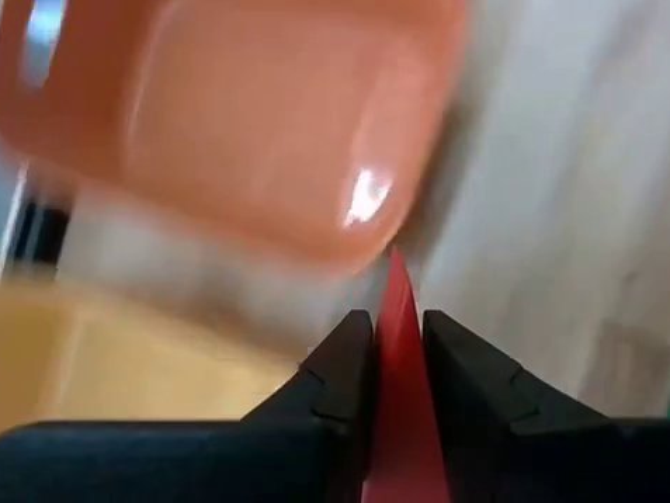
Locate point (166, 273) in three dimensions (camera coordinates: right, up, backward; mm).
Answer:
(-102, -13, -281)

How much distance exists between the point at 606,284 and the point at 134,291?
0.268m

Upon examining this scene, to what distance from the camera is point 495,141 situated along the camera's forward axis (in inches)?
9.20

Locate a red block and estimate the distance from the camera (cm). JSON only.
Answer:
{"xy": [395, 378], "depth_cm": 8.2}

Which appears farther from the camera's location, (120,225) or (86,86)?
(120,225)

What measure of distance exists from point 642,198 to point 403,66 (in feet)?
0.454

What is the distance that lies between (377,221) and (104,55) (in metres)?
0.175

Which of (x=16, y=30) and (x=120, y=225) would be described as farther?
(x=120, y=225)

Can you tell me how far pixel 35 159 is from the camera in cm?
20.9

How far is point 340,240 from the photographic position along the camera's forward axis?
0.249 metres

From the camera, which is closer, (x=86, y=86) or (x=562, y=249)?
(x=562, y=249)

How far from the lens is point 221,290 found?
273 millimetres

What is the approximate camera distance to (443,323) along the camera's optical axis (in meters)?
0.097

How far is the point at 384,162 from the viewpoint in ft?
0.805

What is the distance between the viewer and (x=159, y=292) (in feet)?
0.925

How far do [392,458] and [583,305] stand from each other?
0.596 ft

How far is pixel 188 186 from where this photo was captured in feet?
0.882

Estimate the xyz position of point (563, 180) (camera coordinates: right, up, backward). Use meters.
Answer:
(0.117, 0.036, -0.226)
